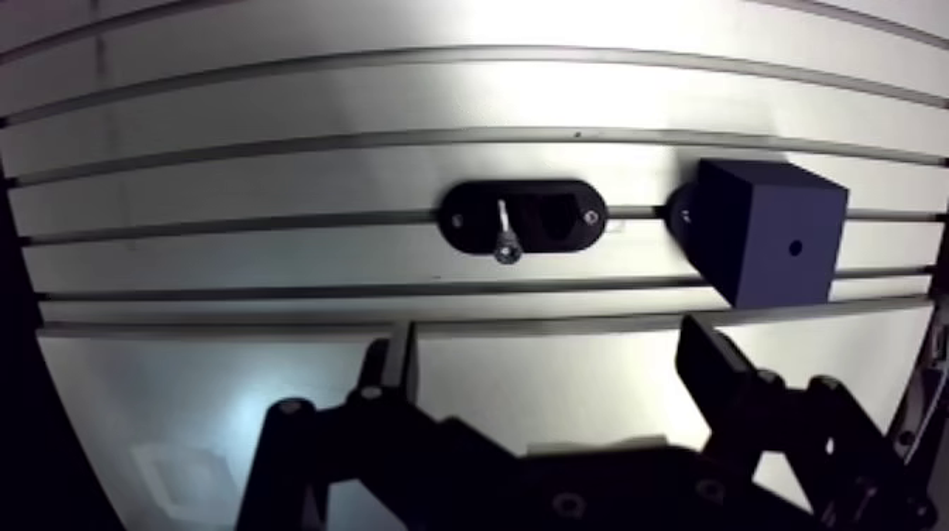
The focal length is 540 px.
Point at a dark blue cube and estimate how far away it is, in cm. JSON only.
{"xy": [763, 212], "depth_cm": 26.2}
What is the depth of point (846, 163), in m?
0.32
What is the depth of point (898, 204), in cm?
32.9
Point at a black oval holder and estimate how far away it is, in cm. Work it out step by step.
Position in the image: (558, 219)
Edges: (435, 221), (606, 221)
Apparent size = 606 − 435 = 171 px
Real size ≈ 10.6 cm
Distance from the camera = focal length × real size / apparent size = 540 × 10.6 / 171 = 33.5 cm
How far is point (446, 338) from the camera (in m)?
0.36
